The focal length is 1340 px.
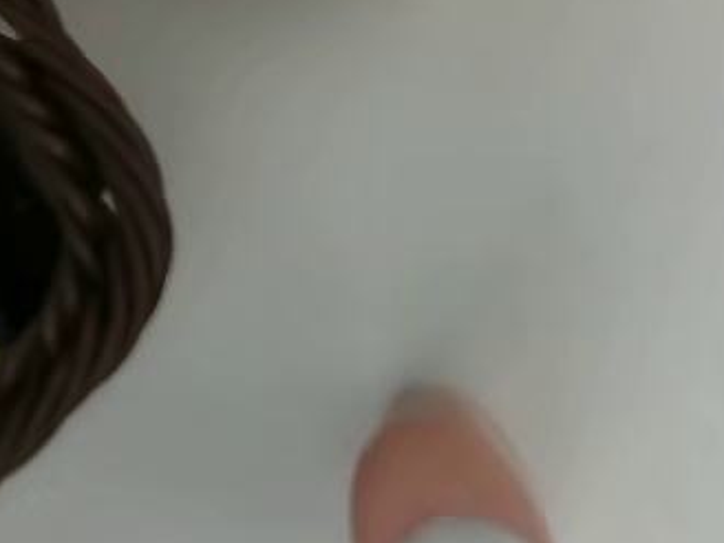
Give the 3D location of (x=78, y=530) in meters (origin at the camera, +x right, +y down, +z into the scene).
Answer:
(-0.066, 0.060, 0.312)

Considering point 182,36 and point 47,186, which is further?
point 182,36

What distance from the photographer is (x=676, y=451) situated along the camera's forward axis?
305mm

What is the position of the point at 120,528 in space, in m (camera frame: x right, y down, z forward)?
(-0.056, 0.060, 0.311)

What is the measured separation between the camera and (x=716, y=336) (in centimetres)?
30.5

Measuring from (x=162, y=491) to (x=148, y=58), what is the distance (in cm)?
9.9

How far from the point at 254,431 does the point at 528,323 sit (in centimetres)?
6.8

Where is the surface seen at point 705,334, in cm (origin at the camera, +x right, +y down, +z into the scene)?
(7.8, 1.4, 30.5)

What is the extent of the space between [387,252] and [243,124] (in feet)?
0.144

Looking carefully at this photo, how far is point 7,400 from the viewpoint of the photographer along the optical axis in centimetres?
21.7

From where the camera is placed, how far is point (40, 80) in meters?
0.209

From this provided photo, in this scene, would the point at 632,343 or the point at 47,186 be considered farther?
the point at 632,343

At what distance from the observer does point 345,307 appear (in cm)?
30.9

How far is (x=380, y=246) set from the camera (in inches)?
12.16

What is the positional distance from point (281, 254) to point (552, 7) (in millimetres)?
83

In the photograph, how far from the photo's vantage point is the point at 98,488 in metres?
0.312

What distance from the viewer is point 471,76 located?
30.8cm

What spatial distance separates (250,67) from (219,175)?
26mm

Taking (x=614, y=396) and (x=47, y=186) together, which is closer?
(x=47, y=186)

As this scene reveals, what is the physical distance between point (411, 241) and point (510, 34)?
5.2 cm

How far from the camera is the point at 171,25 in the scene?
312mm
